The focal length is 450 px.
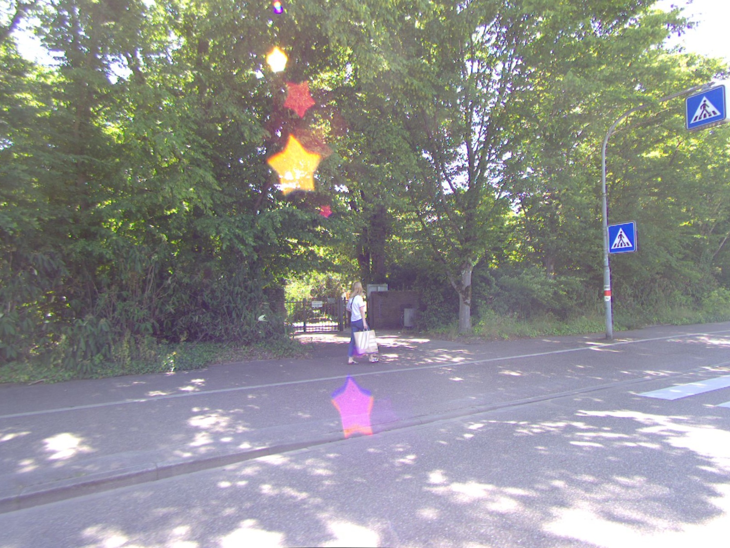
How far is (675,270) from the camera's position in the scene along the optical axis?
69.7 feet

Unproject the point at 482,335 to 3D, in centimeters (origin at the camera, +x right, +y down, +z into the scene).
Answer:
(327, 164, 1272)

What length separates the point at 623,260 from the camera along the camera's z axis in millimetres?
17999

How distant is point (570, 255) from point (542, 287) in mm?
2814

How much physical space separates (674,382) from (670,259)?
16691mm

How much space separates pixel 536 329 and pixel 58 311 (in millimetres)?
12502

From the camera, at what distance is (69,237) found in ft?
28.8

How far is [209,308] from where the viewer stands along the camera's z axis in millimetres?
10516

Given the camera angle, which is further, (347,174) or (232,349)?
(347,174)

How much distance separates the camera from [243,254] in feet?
33.5

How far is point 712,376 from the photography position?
8.19 meters

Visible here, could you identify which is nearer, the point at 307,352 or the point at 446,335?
the point at 307,352

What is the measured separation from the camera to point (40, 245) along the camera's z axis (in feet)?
26.1

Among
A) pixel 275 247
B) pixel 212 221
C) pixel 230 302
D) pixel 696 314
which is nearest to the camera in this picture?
pixel 212 221

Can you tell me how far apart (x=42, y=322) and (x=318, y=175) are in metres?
6.03

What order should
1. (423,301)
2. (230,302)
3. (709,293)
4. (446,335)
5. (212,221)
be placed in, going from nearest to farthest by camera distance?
1. (212,221)
2. (230,302)
3. (446,335)
4. (423,301)
5. (709,293)

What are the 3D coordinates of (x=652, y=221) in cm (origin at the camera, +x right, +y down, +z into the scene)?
(1182, -209, 1921)

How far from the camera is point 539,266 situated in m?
16.9

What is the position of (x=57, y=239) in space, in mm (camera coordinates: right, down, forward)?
(-6521, -700, 9188)

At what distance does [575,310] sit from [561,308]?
2457 mm

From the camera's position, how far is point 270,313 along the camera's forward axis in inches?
421

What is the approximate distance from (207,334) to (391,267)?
464 inches
